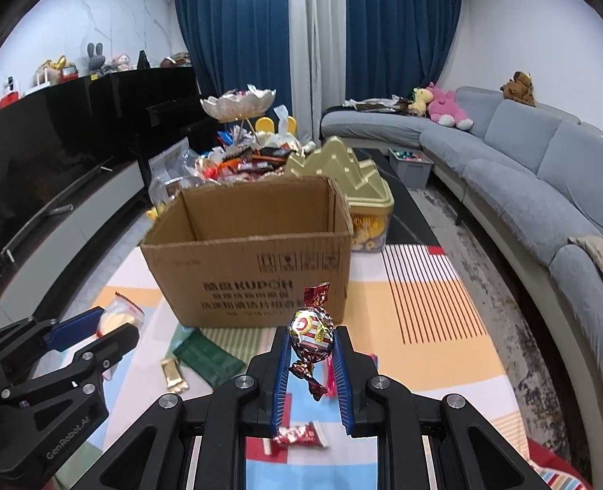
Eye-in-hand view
between the surface at x=129, y=287 and the surface at x=220, y=177 which is further from camera
Answer: the surface at x=220, y=177
Given the surface at x=294, y=412 and the surface at x=443, y=240, return the one farther from the camera.
Answer: the surface at x=443, y=240
What's the camera depth reading for the surface at x=141, y=374? Give it in cm.
Answer: 26.6 cm
Depth to the surface at x=281, y=74, please. Give it in cm.
Answer: 211.9 cm
